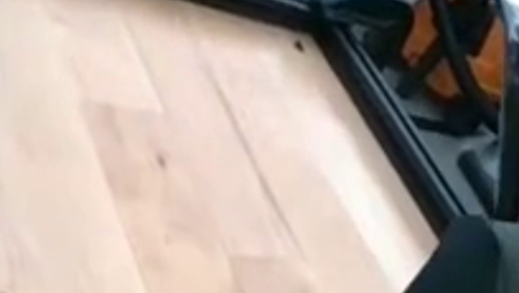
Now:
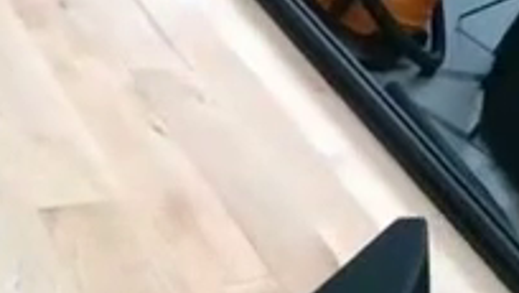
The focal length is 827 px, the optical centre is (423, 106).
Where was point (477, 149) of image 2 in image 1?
out of view
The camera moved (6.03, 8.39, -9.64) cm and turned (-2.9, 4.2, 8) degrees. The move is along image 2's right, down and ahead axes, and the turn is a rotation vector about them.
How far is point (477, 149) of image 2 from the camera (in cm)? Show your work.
Same point in image 1: out of view, so can't triangulate
Depth by eye ≈ 283.8 cm
